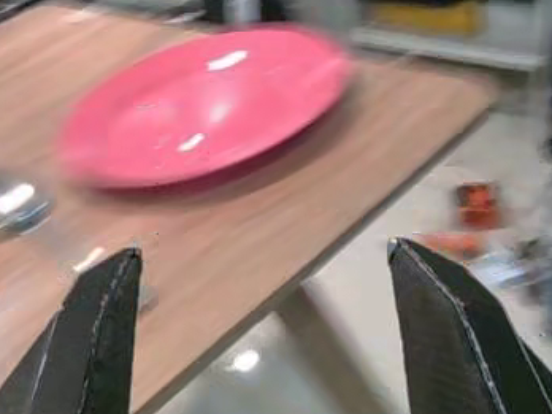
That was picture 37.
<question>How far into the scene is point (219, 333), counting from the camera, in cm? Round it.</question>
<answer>29cm</answer>
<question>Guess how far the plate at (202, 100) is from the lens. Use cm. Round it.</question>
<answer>47cm</answer>
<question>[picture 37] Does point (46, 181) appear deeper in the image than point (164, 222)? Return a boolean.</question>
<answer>True</answer>
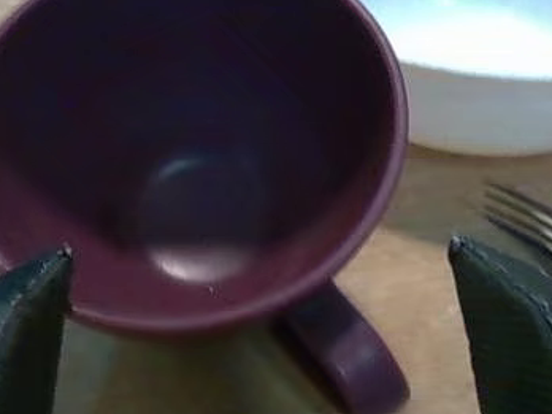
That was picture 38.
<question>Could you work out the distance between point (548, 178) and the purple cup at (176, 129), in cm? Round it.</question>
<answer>12cm</answer>
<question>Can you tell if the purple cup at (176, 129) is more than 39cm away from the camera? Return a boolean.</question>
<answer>False</answer>
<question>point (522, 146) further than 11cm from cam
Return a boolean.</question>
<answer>True</answer>
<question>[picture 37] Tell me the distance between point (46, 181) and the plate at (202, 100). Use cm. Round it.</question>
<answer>13cm</answer>
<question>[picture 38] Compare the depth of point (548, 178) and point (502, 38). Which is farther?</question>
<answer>Point (502, 38)</answer>
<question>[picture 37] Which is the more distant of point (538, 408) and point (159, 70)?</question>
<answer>Point (159, 70)</answer>
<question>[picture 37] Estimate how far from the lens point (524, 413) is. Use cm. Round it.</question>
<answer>7cm</answer>
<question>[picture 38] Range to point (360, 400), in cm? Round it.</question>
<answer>15cm</answer>
